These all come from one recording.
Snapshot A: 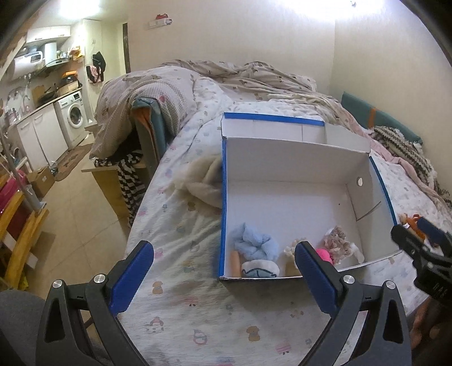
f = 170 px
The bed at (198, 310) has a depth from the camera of 229 mm.
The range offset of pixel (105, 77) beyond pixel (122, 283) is 2085 mm.
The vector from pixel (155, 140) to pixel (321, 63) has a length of 1866 mm.
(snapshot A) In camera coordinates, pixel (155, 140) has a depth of 529 mm.
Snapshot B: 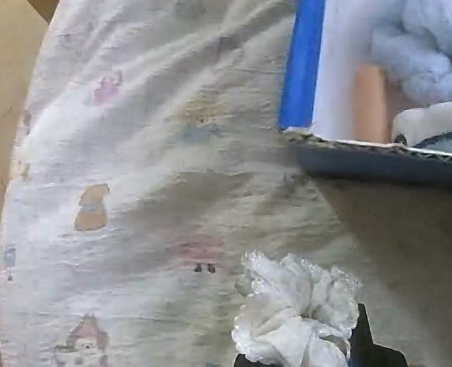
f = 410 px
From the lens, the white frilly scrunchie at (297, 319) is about 95 mm away.
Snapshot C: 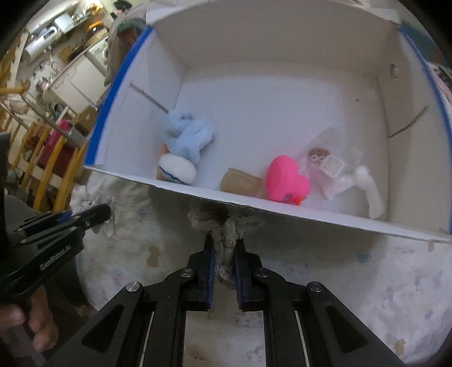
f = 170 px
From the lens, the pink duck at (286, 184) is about 162 mm away.
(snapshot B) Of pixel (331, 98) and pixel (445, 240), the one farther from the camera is pixel (331, 98).
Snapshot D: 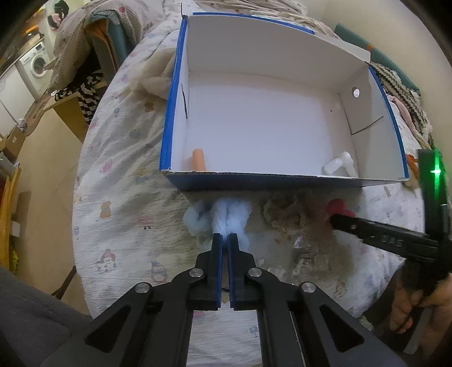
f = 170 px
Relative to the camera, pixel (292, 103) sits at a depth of 269 mm.
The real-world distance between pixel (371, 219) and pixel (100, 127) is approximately 521 mm.
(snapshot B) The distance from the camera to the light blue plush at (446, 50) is 151 mm.
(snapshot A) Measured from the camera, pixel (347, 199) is 363 mm away.
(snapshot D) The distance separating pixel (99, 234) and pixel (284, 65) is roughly 396 mm.
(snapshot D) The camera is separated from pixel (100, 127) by 234 mm.
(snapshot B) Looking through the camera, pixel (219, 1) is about 239 mm away.
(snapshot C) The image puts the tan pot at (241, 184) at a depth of 192 mm.
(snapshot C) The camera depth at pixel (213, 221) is 130 mm.
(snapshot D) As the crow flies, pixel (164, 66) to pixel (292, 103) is 240 mm.
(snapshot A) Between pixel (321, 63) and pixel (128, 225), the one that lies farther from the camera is pixel (321, 63).
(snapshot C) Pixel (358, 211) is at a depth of 155 mm.
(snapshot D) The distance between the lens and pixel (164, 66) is 237 mm.
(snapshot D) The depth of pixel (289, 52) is 205 mm.
